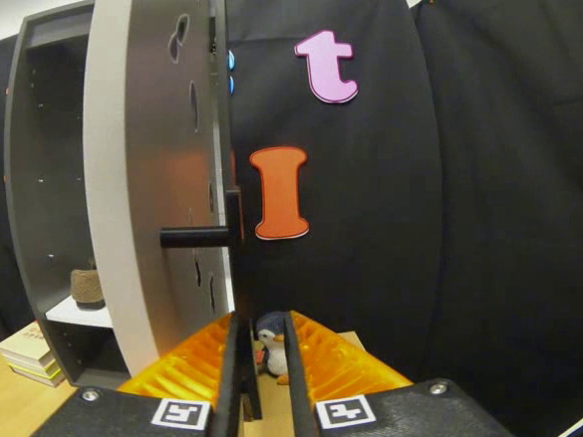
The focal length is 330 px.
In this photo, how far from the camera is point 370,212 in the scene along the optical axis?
0.96 m

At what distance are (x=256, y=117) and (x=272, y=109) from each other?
5.7 cm

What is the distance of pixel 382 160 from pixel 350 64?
0.36m

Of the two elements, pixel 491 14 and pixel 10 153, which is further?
pixel 491 14

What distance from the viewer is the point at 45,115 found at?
0.41 m

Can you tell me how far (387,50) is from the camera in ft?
2.89

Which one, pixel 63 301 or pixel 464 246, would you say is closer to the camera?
pixel 63 301

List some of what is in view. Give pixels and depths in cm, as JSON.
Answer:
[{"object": "shoe cabinet", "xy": [44, 187], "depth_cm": 43.1}, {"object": "pale shelf", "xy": [80, 314], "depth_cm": 41.9}]

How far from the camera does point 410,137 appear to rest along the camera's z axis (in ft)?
3.05

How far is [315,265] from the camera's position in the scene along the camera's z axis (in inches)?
38.20

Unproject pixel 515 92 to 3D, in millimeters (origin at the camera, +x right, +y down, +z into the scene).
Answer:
(639, -369, 684)

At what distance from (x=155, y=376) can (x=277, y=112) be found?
2.996 feet

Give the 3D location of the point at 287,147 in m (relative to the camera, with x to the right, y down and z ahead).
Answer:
(-0.010, -0.233, 0.920)

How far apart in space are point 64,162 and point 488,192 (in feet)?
3.53

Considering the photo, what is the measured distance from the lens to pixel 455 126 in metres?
0.91

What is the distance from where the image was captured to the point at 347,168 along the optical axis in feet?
3.08

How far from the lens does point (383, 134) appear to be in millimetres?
926

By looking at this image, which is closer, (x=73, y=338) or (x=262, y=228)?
(x=73, y=338)
